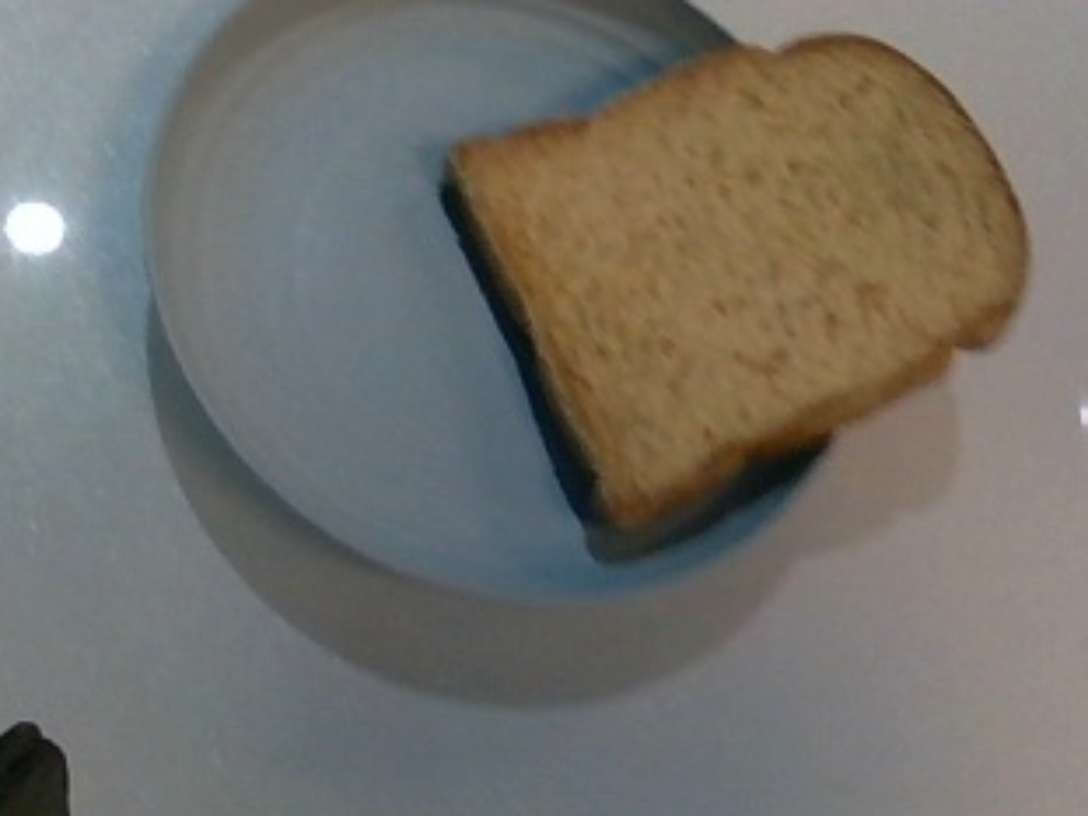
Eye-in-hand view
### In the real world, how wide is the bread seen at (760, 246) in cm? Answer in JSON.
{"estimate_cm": 13.9}

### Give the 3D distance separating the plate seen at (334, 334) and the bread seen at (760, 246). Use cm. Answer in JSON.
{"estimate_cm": 11.5}

